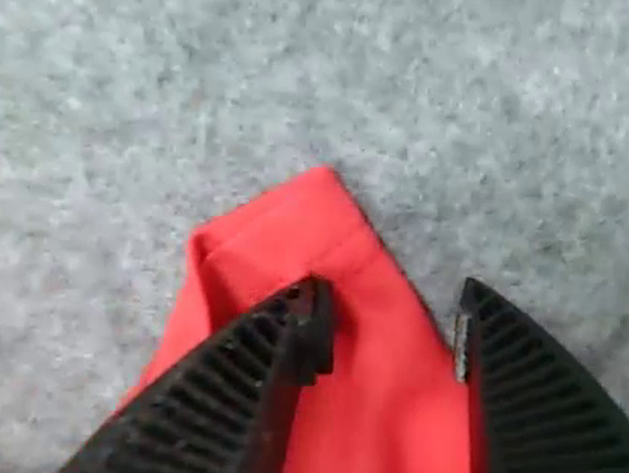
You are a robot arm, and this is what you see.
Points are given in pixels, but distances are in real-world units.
A straight line from point (x=467, y=168) to point (x=327, y=441) would be 5.6 cm long.
For point (x=412, y=216) versus point (x=181, y=411), closer to the camera is point (x=181, y=411).
The range from the camera to point (x=298, y=277) is 12.0 cm.
The distance between the lens and point (x=534, y=168) is 11.3 cm.
Point (x=467, y=168) is at a depth of 11.4 cm.
From the lens, point (x=327, y=441) is about 12.9 cm away.
